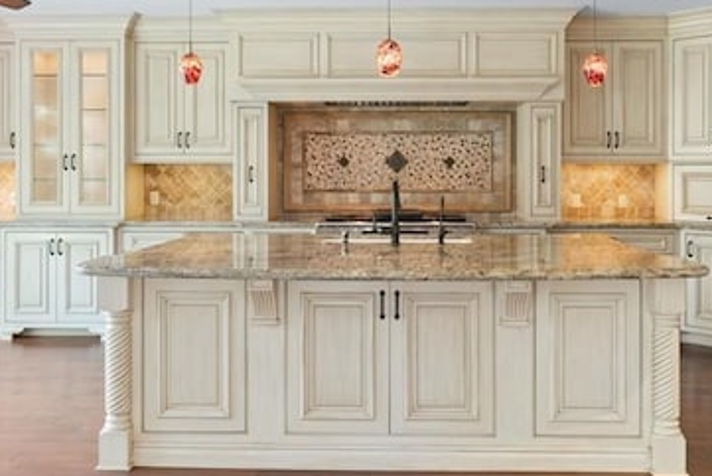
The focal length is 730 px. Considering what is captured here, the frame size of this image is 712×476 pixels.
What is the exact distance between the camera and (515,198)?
6.28 m

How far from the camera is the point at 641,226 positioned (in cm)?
573

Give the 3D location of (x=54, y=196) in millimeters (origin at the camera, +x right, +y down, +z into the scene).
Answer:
(-2505, -357, 6207)

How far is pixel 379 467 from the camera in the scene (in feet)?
11.1

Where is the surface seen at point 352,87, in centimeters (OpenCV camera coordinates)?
(-3, -118, 568)

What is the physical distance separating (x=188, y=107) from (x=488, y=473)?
402cm

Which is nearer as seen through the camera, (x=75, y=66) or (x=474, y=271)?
(x=474, y=271)

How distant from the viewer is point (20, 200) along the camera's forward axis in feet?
20.4

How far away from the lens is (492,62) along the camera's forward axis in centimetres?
560

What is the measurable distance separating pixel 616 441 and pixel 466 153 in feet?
11.2

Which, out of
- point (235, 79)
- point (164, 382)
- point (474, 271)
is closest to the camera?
point (474, 271)

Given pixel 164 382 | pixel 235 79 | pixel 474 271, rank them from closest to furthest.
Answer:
1. pixel 474 271
2. pixel 164 382
3. pixel 235 79

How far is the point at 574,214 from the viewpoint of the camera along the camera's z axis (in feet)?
20.8

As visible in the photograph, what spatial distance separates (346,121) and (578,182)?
6.92ft

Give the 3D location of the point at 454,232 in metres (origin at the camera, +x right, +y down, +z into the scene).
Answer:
(0.75, -0.05, 5.51)

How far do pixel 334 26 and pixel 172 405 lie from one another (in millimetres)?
3340

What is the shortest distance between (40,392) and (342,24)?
3327 mm

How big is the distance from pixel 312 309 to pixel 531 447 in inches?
45.7

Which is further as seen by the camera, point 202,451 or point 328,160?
point 328,160

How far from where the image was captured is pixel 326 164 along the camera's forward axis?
253 inches

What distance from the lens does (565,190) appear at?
20.9 feet

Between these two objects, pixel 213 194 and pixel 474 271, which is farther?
pixel 213 194

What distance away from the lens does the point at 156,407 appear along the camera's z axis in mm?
3469
